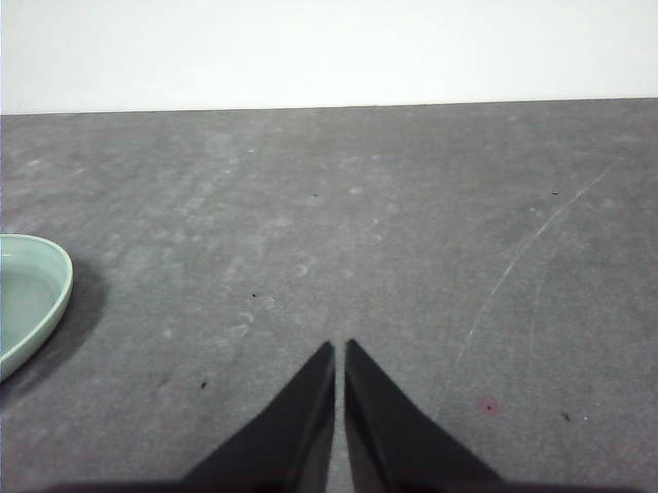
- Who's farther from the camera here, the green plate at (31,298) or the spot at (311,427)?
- The green plate at (31,298).
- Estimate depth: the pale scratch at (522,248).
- ~36.3 cm.
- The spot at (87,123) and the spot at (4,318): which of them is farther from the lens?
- The spot at (87,123).
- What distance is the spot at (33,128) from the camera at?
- ~69.3 cm.
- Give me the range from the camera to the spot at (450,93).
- ~66.5 cm.
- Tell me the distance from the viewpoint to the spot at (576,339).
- ~28.0 cm.
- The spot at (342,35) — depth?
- ~63.6 cm.
